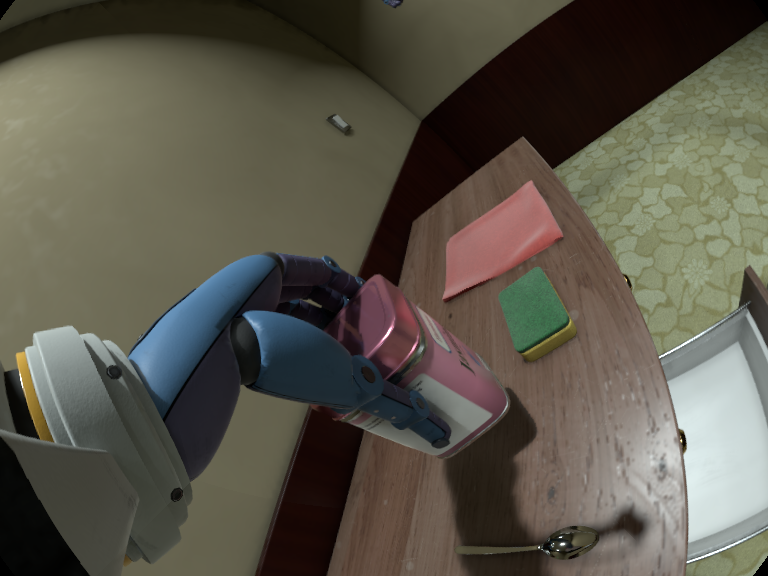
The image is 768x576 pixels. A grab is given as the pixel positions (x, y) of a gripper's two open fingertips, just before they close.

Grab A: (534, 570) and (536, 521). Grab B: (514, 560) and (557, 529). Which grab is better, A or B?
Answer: A

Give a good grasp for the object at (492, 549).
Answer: [[530, 532], [532, 561]]

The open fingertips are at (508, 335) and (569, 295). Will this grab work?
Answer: Yes

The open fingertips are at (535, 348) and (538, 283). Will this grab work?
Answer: No

